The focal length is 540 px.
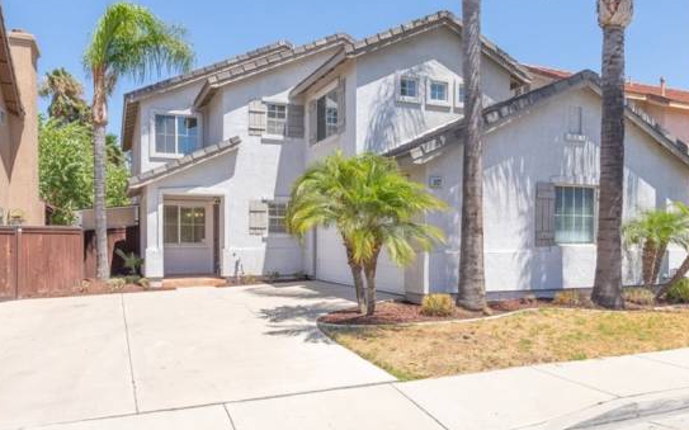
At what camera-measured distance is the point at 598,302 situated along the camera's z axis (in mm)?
12103

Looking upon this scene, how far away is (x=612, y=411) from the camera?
5.85m

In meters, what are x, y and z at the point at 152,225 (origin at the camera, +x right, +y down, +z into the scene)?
(-6.05, 0.33, 17.22)

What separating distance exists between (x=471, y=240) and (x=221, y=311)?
5.68 metres

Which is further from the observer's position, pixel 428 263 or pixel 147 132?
pixel 147 132

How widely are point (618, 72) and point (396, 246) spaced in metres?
7.11

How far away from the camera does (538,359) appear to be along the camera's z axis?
7927mm

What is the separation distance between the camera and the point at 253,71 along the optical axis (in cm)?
1842

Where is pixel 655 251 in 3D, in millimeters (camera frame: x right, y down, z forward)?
(8021, 953, 13730)

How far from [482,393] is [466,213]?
5.35 metres

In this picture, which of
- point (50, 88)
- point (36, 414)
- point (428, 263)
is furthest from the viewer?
point (50, 88)

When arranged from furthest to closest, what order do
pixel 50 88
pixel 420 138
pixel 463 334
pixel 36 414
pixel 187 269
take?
pixel 50 88, pixel 187 269, pixel 420 138, pixel 463 334, pixel 36 414

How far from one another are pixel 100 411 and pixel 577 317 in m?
8.85

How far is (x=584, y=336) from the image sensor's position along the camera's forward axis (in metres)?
9.34

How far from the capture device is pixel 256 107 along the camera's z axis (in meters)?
18.6

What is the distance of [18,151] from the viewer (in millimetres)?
20685

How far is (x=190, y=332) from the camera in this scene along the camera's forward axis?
9.79 metres

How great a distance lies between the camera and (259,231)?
60.2ft

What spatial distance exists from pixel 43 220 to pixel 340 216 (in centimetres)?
1948

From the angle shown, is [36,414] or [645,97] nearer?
[36,414]

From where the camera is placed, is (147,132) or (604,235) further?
(147,132)

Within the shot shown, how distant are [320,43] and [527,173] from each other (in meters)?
9.60

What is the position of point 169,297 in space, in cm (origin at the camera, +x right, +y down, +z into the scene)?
(-466, 220, 1444)
